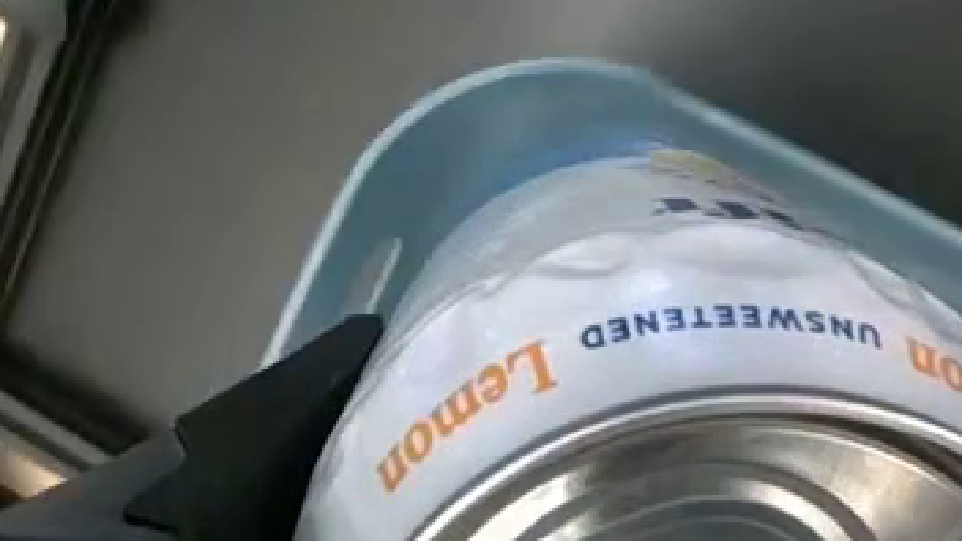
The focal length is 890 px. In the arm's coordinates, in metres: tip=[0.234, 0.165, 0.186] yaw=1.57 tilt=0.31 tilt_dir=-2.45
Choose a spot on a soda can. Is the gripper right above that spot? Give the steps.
Soda can: pixel (651, 356)
Where the gripper would land: (654, 368)
Offset right in the image ≈ 0.005 m
Offset up in the image ≈ 0.014 m
Image right, in the arm's axes = (cos(yaw), sin(yaw)) = (cos(1.57), sin(1.57)) = (0.001, 1.000)
Image up, in the arm's axes = (-sin(yaw), cos(yaw)) = (-1.000, 0.001)
Move = offset right * image right + offset up * image up = 0.005 * (0.001, 1.000) + 0.014 * (-1.000, 0.001) = (-0.014, 0.005) m
New position = tip + move = (0.234, 0.165) + (-0.014, 0.005) = (0.220, 0.170) m
Length of the move = sqrt((-0.014)^2 + 0.005^2) = 0.015 m
Lined up (within 0.02 m)? 0.015 < 0.02, so yes
